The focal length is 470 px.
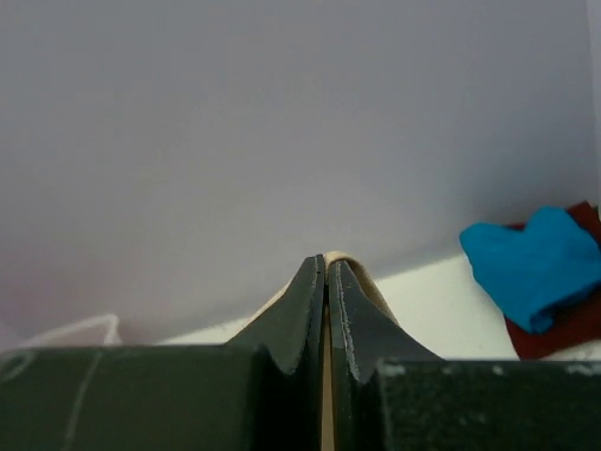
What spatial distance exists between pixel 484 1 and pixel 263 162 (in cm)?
38.9

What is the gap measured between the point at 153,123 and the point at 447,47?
441mm

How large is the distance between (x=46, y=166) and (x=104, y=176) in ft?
0.30

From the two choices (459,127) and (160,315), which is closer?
(459,127)

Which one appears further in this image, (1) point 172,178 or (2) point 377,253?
(2) point 377,253

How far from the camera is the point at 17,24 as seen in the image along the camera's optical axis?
62.9cm

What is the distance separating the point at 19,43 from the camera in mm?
644

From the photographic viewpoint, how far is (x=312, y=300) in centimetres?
10.4

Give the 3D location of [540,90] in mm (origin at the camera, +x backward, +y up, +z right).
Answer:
(-648, 196, 349)

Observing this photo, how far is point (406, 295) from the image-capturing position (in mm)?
806

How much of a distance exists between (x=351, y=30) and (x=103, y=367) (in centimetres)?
64.2

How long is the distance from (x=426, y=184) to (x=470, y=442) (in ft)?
2.48

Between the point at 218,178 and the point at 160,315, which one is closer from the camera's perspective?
the point at 218,178

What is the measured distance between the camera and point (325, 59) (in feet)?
2.09

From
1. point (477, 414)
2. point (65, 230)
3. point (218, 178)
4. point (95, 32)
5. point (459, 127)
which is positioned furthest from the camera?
point (65, 230)

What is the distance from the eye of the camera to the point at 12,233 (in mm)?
858

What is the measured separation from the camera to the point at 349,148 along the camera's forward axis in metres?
0.72

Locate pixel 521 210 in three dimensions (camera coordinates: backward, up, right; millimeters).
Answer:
(-781, 26, 383)

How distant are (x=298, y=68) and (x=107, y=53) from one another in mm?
264

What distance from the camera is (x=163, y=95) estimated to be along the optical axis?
2.232ft

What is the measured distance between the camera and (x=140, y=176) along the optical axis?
769 millimetres

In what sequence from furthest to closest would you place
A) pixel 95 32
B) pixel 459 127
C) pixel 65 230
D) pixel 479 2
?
pixel 65 230
pixel 459 127
pixel 95 32
pixel 479 2

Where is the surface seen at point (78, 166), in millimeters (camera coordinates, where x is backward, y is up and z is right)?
(-762, 95, -354)
